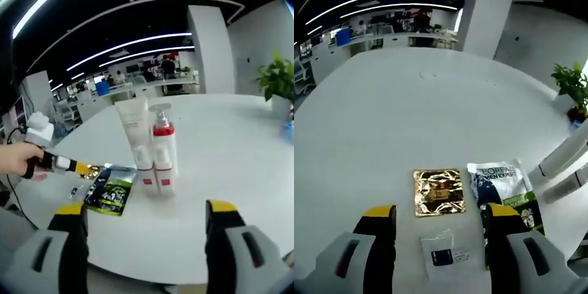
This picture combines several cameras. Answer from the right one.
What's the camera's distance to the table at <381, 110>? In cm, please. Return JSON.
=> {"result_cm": 23.4}
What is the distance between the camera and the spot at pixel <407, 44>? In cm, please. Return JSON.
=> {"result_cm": 151.5}
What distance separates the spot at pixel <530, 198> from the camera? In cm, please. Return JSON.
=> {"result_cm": 16.5}
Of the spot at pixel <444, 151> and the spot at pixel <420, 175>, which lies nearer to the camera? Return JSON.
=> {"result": "spot at pixel <420, 175>"}
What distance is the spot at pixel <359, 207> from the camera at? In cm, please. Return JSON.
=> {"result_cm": 12.6}
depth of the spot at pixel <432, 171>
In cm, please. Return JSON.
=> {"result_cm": 17.6}
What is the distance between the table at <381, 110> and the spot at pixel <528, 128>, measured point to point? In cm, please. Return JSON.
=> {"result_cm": 35.9}
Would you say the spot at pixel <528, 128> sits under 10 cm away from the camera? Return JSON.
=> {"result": false}
